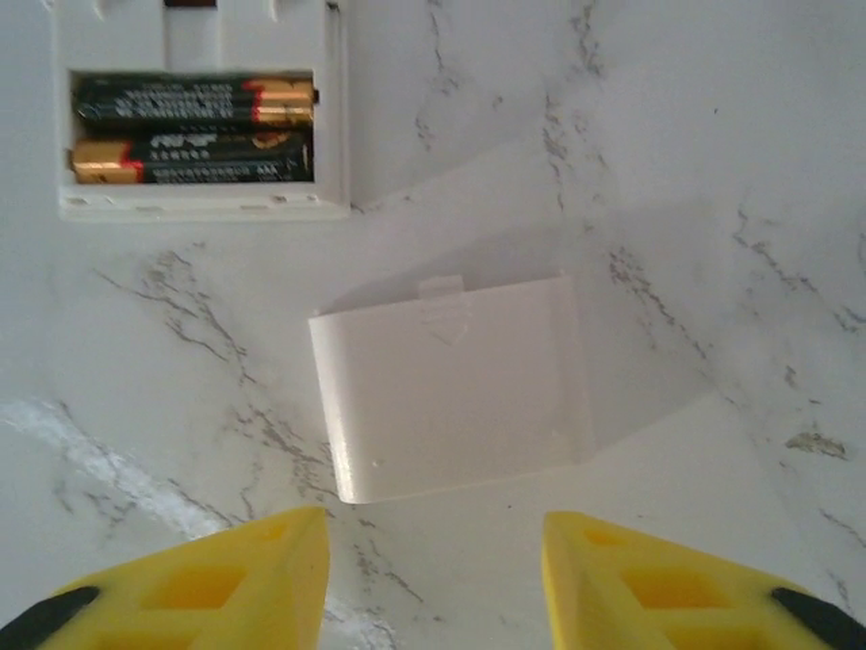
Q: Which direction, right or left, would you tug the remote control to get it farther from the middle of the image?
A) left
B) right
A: A)
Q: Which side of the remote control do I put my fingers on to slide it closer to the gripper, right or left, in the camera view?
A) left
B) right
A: A)
